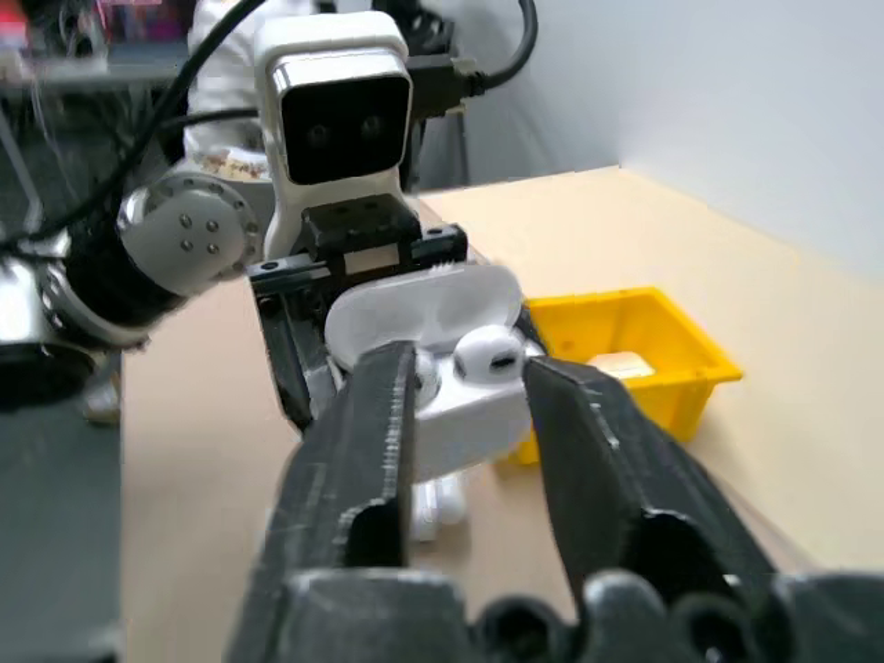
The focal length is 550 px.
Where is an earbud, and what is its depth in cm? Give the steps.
Pixel: (489, 355)
Edges: (453, 354), (524, 354)
Apparent span = 524 - 453 = 71 px
True span: about 1.7 cm
Distance = focal length * true span / apparent span = 550 * 1.7 / 71 = 13.2 cm
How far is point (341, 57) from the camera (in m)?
0.159
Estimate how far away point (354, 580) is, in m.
0.052
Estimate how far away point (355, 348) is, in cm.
13.9
